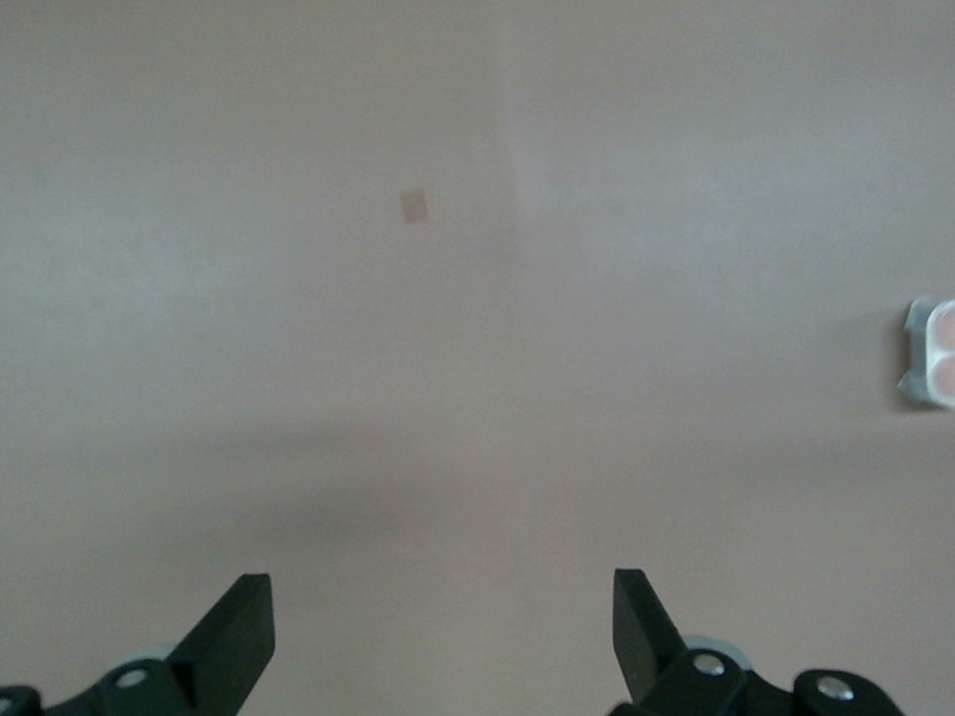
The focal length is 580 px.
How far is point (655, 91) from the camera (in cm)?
54.6
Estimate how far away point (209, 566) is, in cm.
60.4
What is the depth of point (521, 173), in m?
0.556
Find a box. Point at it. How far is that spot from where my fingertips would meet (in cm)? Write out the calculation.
Where the fingertips would meet: at (445, 583), depth ≈ 16.4 cm
Box: at (931, 352), depth ≈ 54.0 cm
Ahead = object depth − fingertip depth = 54.0 − 16.4 = 37.6 cm
Right of the fingertips ≈ 43.4 cm
Down from the fingertips ≈ -7.3 cm
Distance = √(ahead² + right² + down²) = √(37.6² + 43.4² + (-7.3)²) = 57.9 cm
